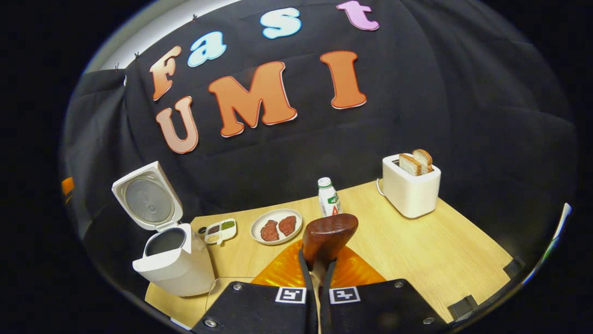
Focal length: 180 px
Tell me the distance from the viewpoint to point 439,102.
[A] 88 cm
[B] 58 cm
B
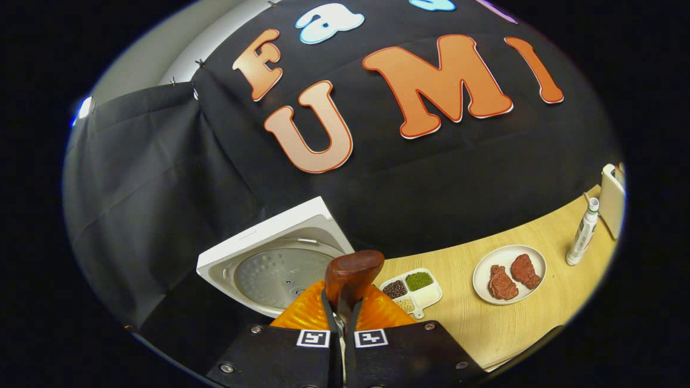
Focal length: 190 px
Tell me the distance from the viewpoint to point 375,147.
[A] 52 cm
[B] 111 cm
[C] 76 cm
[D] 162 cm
A
